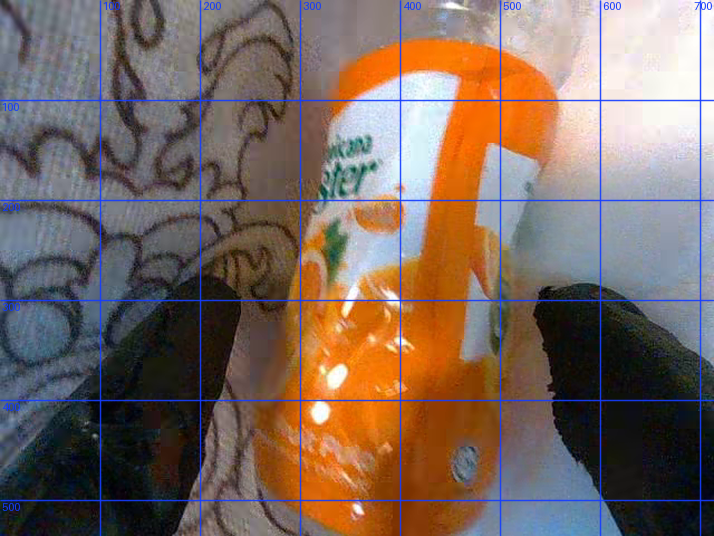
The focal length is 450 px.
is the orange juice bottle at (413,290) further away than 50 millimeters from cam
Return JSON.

{"estimate": true}

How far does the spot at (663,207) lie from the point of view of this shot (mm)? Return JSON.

{"estimate_mm": 103}

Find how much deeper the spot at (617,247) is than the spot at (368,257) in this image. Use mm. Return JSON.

{"estimate_mm": 21}

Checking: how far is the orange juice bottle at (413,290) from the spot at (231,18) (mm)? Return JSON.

{"estimate_mm": 62}

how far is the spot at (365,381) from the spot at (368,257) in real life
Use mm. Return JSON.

{"estimate_mm": 22}

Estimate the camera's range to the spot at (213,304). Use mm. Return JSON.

{"estimate_mm": 89}

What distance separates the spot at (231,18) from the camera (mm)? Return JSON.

{"estimate_mm": 86}

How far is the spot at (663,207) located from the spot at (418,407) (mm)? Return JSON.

{"estimate_mm": 74}

